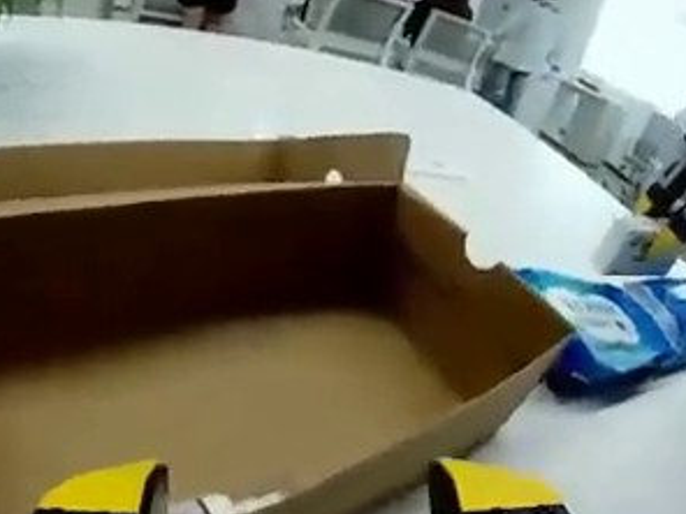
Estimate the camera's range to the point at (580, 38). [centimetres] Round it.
498cm.

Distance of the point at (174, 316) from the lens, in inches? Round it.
11in.

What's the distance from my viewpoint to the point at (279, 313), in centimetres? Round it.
31cm.

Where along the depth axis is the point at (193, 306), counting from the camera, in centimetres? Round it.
28cm.

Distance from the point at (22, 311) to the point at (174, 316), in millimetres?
91mm.

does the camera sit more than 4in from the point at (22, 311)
Yes.

